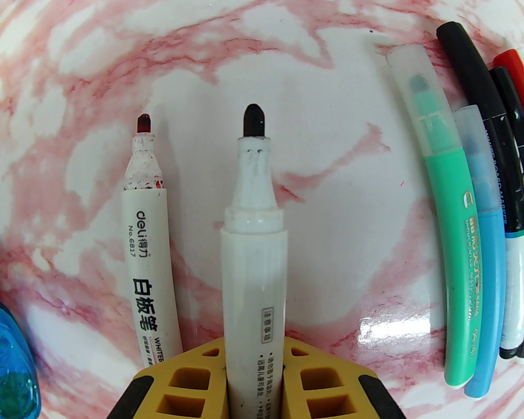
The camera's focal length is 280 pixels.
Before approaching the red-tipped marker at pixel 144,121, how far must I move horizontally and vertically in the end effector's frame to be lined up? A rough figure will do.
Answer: 3 cm left and 7 cm up
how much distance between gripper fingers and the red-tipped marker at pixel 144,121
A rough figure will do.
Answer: about 8 cm
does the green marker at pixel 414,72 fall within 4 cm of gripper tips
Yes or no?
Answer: no
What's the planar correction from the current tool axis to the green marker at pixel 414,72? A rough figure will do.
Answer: 6 cm right and 9 cm up
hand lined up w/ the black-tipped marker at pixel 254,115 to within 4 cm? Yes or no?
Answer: no
